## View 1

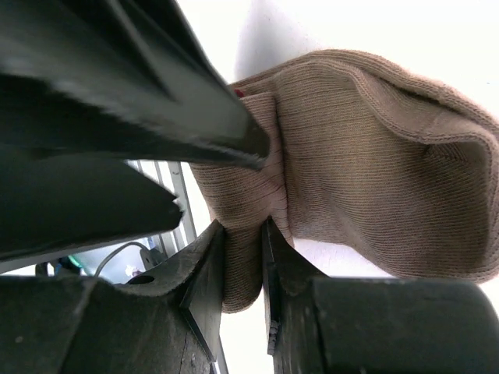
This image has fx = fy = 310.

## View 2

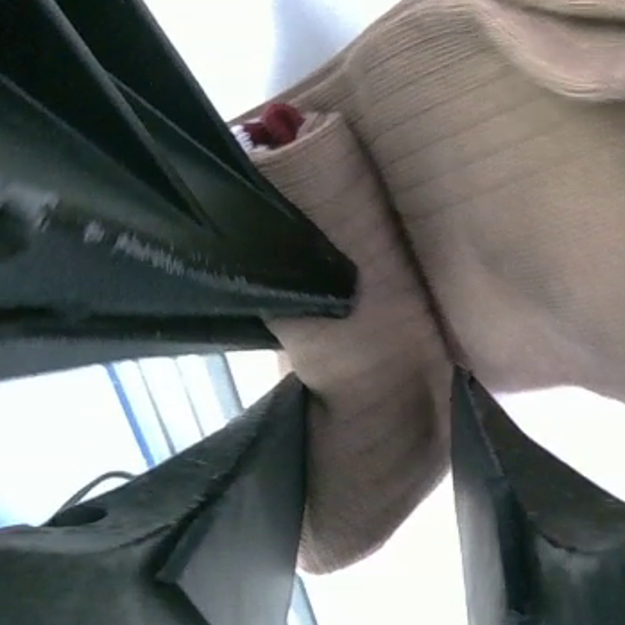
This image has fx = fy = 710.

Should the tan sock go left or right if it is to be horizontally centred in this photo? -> Left.
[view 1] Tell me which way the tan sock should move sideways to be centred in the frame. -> Left.
